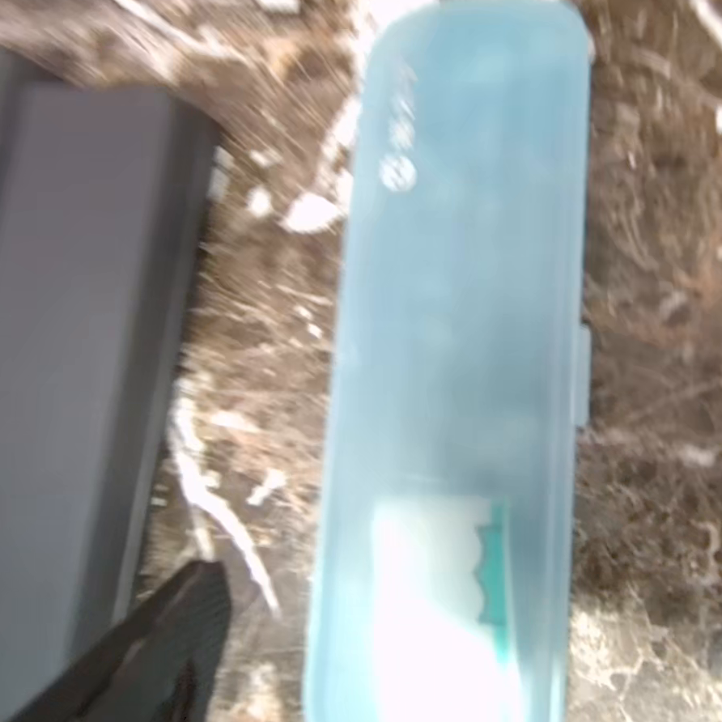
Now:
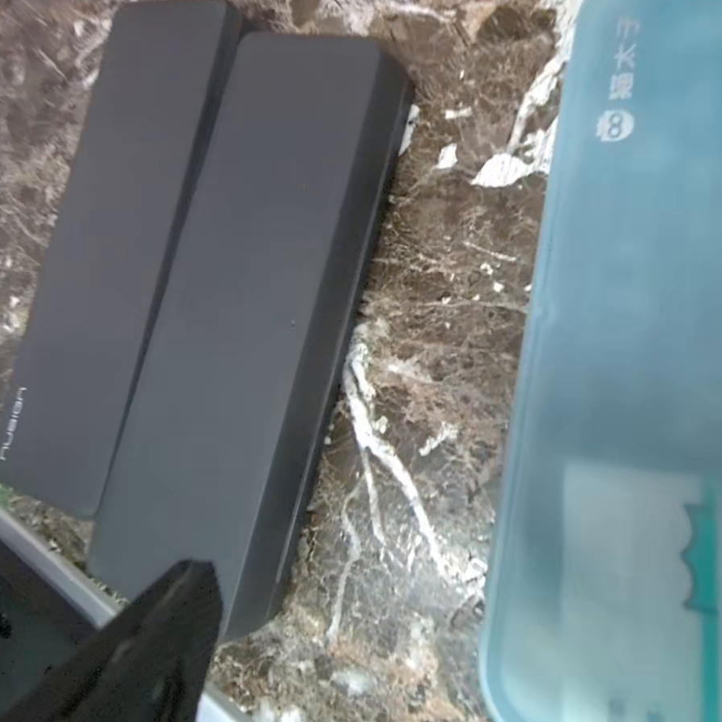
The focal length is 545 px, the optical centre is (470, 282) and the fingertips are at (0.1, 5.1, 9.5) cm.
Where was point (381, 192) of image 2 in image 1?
[191, 241]
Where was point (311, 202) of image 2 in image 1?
[108, 262]
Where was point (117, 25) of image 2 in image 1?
out of view
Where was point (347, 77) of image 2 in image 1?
[137, 130]
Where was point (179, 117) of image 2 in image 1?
out of view
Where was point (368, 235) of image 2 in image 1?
[181, 287]
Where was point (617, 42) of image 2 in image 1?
[398, 92]
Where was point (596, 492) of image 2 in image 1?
[399, 524]
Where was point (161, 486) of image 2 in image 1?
out of view
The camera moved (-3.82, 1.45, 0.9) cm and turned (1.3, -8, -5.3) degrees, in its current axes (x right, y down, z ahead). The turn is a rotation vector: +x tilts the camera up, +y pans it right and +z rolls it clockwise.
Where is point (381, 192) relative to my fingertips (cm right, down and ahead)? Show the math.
Same point in image 1: (191, 241)
Lens distortion: small
Without the rotation = (191, 241) rotated by (-1.3, 8, 5.3) degrees = (286, 235)
Disparity in x = 286 - 381 = -95 px
Pixels from centre = 286 - 470 = -184 px
Depth = (focal length * move right - pixels from centre * move ahead) / disparity = (545 * (-3.82) - (-184) * 0.9) / (-95) = (-2081.9 - (-165.6)) / (-95) = -1916.3 / (-95) = 20.2 cm
Right of the camera ≈ -3.3 cm
Down from the camera ≈ -3.1 cm
From the fingertips = (right, down, depth) - fingertips = (-3.3, -3.1, 20.2) - (0.1, 5.1, 9.5) = (-3.4, -8.2, 10.7) cm
Between the fingers? no
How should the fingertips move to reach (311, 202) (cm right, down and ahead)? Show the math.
Same point in image 1: (108, 262)
Lens distortion: small
Without the rotation = (108, 262) rotated by (-1.3, 8, 5.3) degrees = (212, 248)
Disparity in x = 212 - 311 = -99 px
Pixels from centre = 212 - 470 = -258 px
Depth = (focal length * move right - pixels from centre * move ahead) / disparity = (545 * (-3.82) - (-258) * 0.9) / (-99) = (-2081.9 - (-232.2)) / (-99) = -1849.7 / (-99) = 18.7 cm
Right of the camera ≈ -5.5 cm
Down from the camera ≈ -2.6 cm
From the fingertips = (right, down, depth) - fingertips = (-5.5, -2.6, 18.7) - (0.1, 5.1, 9.5) = (-5.6, -7.7, 9.2) cm
Between the fingers? no
